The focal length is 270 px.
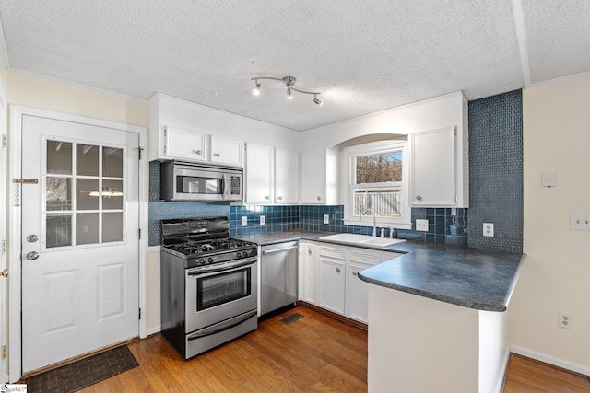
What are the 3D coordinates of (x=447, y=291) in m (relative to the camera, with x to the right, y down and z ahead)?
(0.79, 0.49, 1.42)

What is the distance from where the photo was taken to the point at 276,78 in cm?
221

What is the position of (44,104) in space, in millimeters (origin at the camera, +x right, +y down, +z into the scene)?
(-2040, -751, 2238)

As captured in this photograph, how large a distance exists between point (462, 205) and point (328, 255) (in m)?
1.45

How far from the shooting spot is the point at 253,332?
9.39 ft

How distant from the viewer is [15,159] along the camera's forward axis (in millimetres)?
2107

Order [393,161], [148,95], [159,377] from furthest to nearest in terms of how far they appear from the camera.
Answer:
[393,161], [148,95], [159,377]

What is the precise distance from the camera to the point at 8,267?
2.08 meters

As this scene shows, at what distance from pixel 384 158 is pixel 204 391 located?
298cm

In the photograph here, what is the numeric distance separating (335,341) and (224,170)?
212 centimetres

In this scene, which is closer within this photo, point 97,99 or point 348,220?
point 97,99

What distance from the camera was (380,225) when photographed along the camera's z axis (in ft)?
11.1

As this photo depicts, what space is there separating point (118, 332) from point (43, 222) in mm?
1196

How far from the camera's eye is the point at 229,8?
1.43 meters

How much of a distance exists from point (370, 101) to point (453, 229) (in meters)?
1.55

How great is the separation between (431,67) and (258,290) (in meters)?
2.63

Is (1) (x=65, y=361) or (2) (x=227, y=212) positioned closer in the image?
(1) (x=65, y=361)

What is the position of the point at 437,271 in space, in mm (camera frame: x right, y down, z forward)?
(933, 495, 1799)

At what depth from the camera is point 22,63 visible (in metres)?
2.00

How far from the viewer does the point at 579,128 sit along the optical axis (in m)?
2.18

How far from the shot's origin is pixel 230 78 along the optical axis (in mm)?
2238

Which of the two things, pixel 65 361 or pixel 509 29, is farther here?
pixel 65 361

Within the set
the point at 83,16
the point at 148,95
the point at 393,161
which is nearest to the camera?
the point at 83,16
